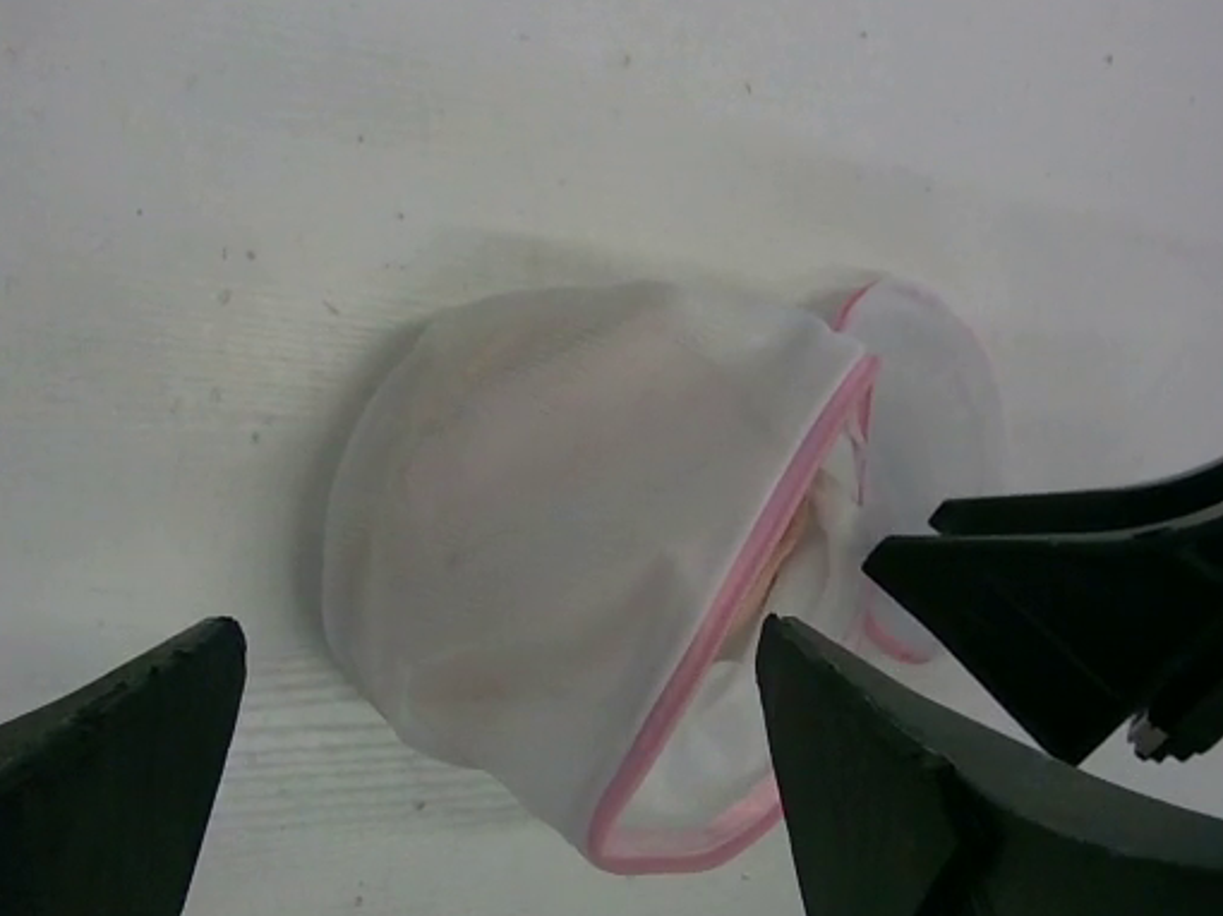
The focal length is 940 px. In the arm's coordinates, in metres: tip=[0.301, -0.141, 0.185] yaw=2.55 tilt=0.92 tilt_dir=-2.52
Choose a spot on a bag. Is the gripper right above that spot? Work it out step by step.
Bag: at (593, 475)
Spot straight below the gripper: (302, 543)
Error right in the image ≈ 0.056 m
Error up in the image ≈ 0.023 m
Image right, in the arm's axes = (cos(yaw), sin(yaw)) = (cos(2.55), sin(2.55)) = (-0.830, 0.558)
Image up, in the arm's axes = (-sin(yaw), cos(yaw)) = (-0.558, -0.830)
Move = error right × image right + error up × image up = 0.056 × (-0.830, 0.558) + 0.023 × (-0.558, -0.830) = (-0.059, 0.012) m
New position = tip + move = (0.301, -0.141) + (-0.059, 0.012) = (0.242, -0.129) m
Distance to move = √((-0.059)² + 0.012²) = 0.060 m
Lined up (within 0.02 m)? 0.060 ≥ 0.02, so no
